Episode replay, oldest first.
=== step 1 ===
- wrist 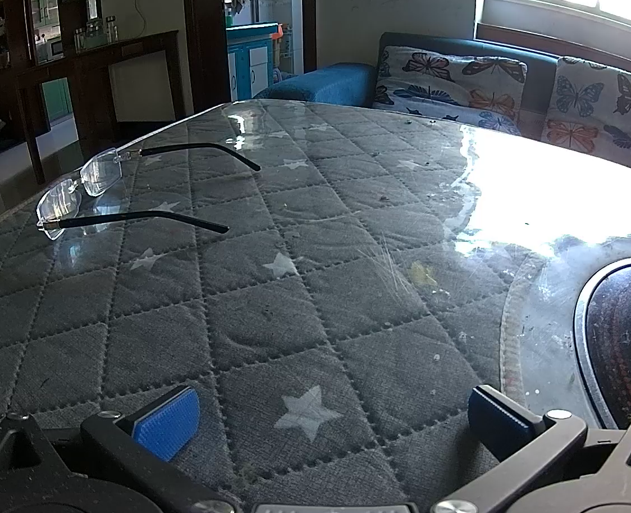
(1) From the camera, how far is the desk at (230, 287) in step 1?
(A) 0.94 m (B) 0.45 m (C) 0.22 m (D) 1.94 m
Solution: C
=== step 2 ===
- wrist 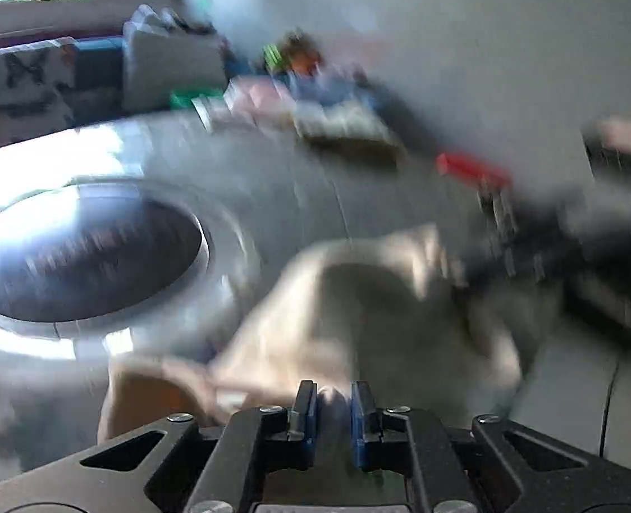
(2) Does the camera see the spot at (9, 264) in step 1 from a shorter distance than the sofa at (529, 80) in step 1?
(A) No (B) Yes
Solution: B
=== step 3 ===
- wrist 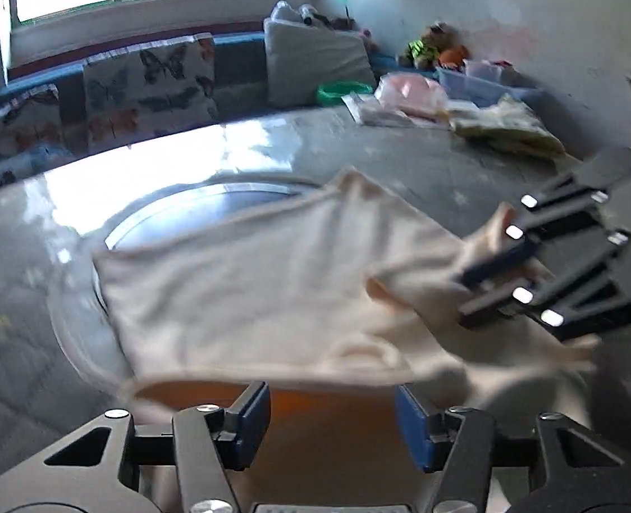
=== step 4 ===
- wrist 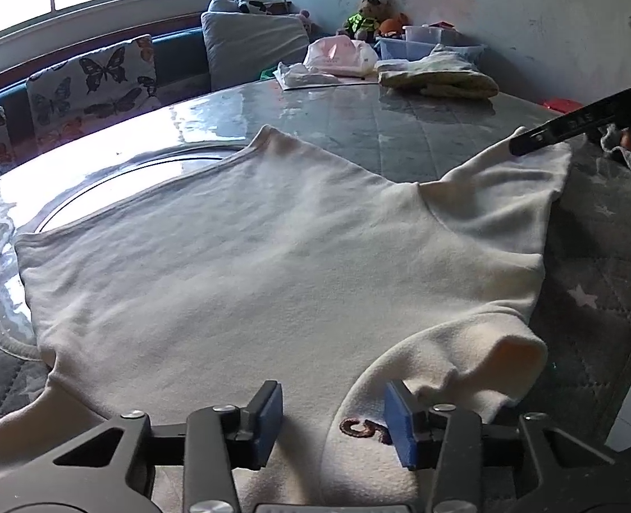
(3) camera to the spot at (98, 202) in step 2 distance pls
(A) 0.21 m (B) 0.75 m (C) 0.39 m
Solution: C
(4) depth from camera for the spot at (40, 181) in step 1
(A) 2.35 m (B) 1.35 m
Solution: A
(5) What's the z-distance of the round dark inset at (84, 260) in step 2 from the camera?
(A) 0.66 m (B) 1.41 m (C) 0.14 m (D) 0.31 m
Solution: D
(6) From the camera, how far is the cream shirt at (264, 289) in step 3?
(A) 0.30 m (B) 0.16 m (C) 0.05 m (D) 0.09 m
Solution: A
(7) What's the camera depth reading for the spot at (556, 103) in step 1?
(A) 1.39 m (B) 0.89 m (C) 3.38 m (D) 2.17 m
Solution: A
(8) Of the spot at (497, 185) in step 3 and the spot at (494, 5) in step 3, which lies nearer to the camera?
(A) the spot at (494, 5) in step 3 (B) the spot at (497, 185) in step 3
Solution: B
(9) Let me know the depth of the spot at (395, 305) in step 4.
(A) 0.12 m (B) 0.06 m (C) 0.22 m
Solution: C
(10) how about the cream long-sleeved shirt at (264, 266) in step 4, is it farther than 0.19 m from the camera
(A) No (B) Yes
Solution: B
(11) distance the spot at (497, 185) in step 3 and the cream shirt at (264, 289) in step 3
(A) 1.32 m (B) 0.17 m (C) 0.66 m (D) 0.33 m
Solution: D
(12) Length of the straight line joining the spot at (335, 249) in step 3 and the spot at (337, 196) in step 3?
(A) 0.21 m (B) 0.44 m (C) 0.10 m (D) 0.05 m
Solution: C
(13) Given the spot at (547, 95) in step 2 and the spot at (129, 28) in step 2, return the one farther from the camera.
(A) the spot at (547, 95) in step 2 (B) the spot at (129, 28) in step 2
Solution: B
